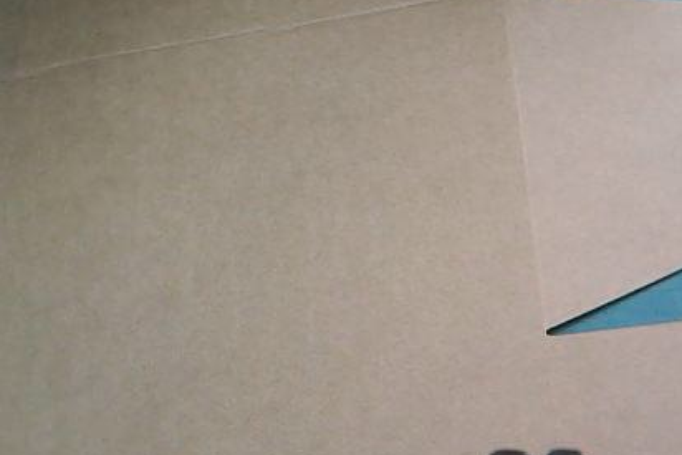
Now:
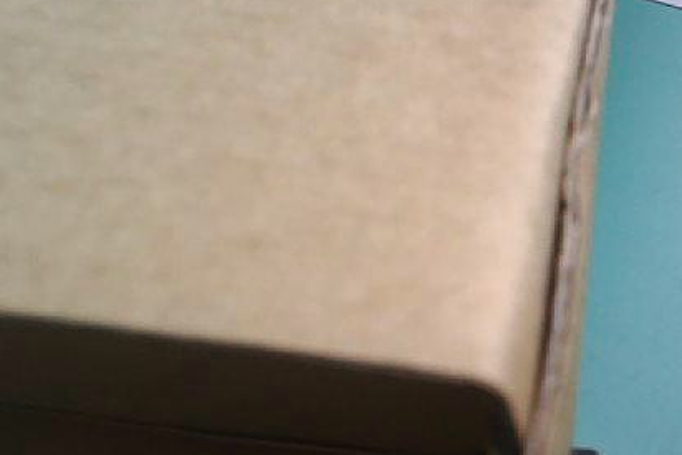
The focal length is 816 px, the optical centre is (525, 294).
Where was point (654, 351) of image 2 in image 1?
out of view
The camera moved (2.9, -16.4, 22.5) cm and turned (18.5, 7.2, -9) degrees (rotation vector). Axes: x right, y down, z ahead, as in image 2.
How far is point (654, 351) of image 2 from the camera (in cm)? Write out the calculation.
In image 1: out of view, so can't triangulate
Depth ≈ 30.7 cm
